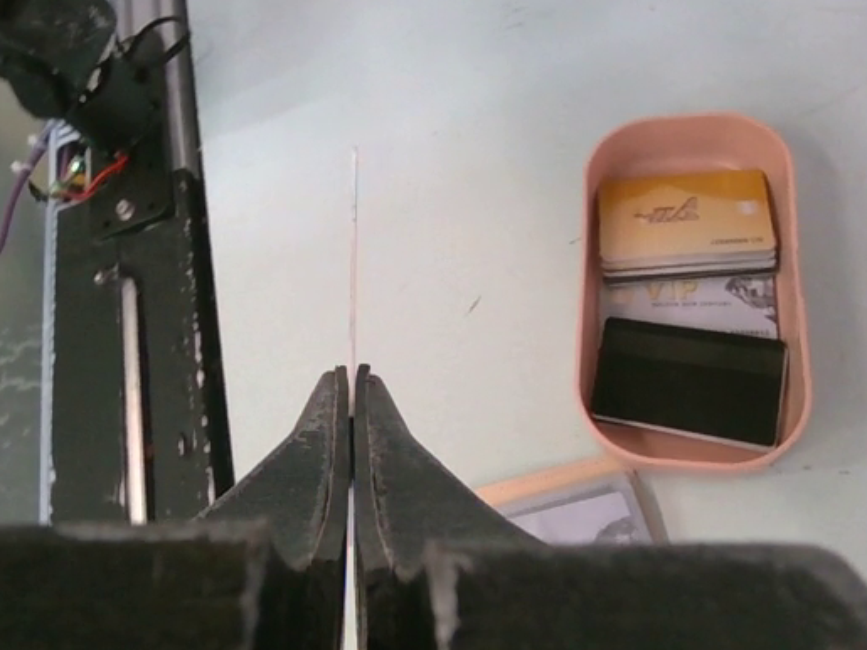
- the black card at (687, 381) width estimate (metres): 0.05
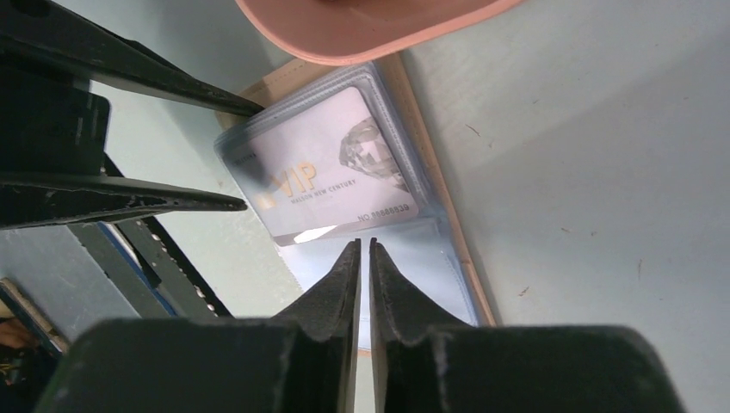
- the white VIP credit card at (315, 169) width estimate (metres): 0.05
